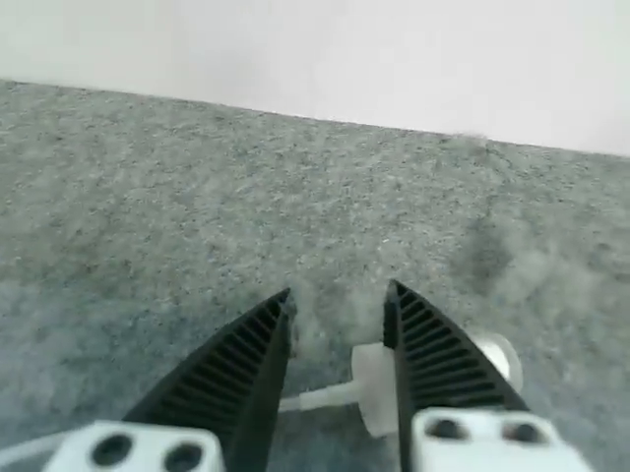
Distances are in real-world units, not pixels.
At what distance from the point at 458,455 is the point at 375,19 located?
20.7 cm

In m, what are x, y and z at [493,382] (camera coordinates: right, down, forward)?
(0.037, 0.030, 0.093)

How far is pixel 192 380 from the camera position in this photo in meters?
0.096

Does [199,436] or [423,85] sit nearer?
[199,436]

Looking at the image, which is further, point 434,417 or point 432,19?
point 432,19

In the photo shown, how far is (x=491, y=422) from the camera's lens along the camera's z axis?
78 millimetres

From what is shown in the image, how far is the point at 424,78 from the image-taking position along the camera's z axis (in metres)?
0.241

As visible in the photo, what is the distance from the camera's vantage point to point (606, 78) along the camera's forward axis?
0.227 m

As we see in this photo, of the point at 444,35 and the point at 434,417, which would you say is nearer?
the point at 434,417

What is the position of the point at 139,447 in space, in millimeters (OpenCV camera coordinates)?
(-29, 35, 73)

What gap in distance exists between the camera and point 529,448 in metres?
0.074

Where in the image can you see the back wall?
(315,48)

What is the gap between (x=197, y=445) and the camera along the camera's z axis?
7.5 cm

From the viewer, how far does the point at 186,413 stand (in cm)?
8.8

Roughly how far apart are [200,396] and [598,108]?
0.251 m

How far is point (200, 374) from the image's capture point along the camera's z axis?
3.87 inches
